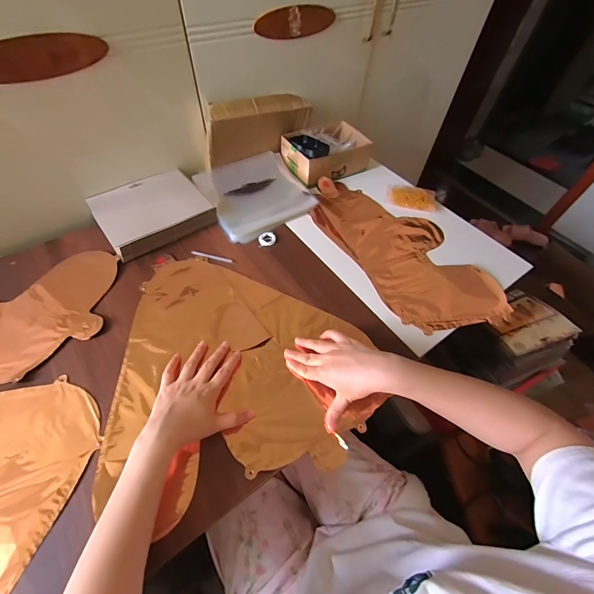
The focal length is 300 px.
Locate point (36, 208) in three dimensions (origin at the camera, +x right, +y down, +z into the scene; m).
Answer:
(-0.551, -0.187, 0.623)

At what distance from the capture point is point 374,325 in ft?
1.603

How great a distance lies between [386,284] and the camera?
1.766 ft

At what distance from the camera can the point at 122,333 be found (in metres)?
0.459

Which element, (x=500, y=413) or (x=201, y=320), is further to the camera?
(x=201, y=320)

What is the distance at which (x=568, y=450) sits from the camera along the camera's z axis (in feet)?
0.972

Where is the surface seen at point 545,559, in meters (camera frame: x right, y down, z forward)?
(0.207, 0.219, 0.246)

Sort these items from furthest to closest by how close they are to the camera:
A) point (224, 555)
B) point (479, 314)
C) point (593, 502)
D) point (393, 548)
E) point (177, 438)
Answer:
point (479, 314), point (224, 555), point (393, 548), point (177, 438), point (593, 502)

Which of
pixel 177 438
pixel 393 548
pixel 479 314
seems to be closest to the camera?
pixel 177 438

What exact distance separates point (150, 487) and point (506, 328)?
0.759 m

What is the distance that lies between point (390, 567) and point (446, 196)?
2525 millimetres

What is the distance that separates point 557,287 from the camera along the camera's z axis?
129.4cm

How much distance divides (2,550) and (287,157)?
0.762 m

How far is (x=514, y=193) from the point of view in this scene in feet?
6.988

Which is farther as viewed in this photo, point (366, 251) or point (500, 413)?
point (366, 251)

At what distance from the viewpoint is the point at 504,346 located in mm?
663

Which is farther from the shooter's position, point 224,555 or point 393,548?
point 224,555

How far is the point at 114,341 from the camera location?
45.2 cm

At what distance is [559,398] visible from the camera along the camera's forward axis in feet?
3.818

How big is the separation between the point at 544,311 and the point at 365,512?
24.99 inches

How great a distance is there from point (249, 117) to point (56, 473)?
0.661 metres

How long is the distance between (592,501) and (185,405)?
0.405 meters

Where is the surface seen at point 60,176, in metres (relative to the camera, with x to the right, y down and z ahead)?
(-0.548, -0.279, 0.683)
